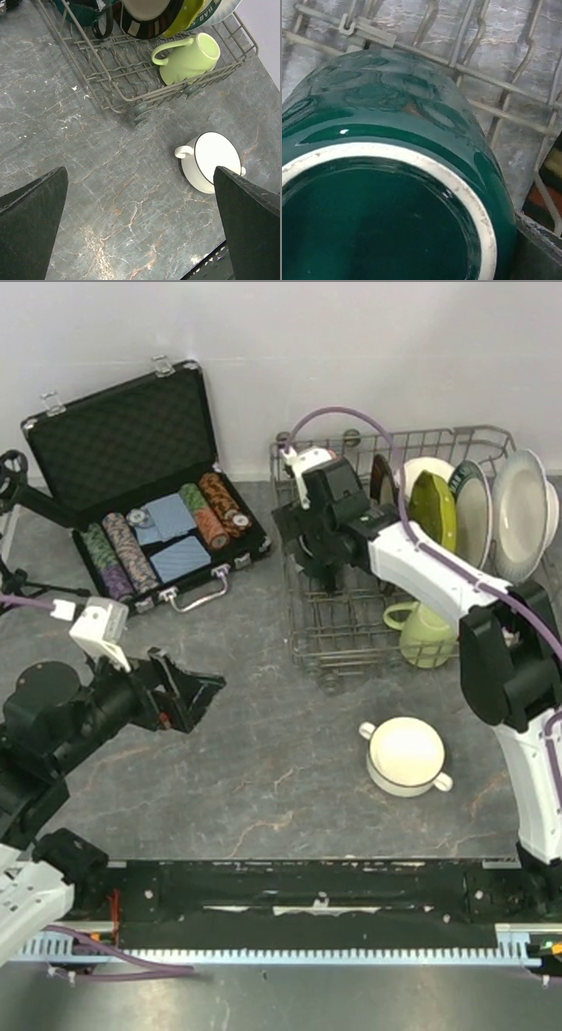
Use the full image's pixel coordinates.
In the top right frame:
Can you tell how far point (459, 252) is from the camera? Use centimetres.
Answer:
11.9 cm
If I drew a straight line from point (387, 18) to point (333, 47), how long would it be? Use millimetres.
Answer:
33 mm
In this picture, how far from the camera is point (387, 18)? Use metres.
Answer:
0.240 m
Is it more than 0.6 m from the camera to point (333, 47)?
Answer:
no
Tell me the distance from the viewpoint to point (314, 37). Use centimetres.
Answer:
23.0 cm
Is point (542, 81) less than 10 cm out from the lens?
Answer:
no
